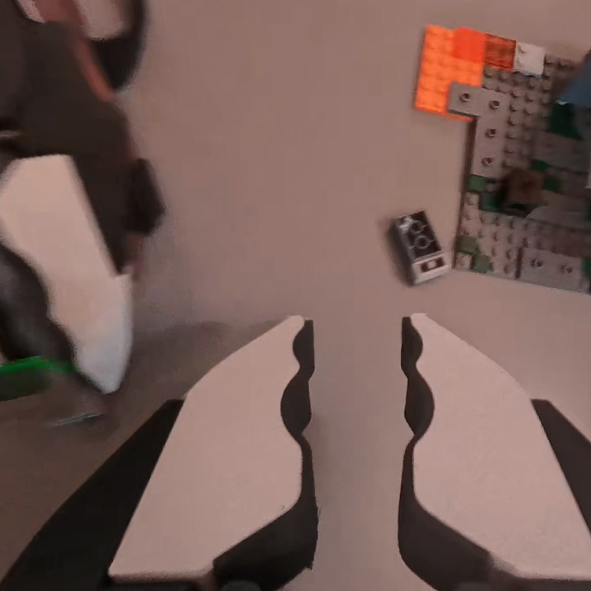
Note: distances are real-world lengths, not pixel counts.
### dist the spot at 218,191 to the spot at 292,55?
The distance of the spot at 218,191 from the spot at 292,55 is about 8.3 centimetres.

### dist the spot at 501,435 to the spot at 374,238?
The distance of the spot at 501,435 from the spot at 374,238 is about 15.7 centimetres.

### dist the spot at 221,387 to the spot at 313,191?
The distance of the spot at 221,387 from the spot at 313,191 is about 15.2 centimetres.

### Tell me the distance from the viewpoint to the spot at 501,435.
The photo places the spot at 501,435 at a depth of 7.7 centimetres.

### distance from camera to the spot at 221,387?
The estimated depth of the spot at 221,387 from the camera is 9.9 centimetres.

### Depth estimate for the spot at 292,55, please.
The camera sees the spot at 292,55 at a depth of 24.9 centimetres.

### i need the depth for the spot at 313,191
The camera is separated from the spot at 313,191 by 23.1 centimetres.

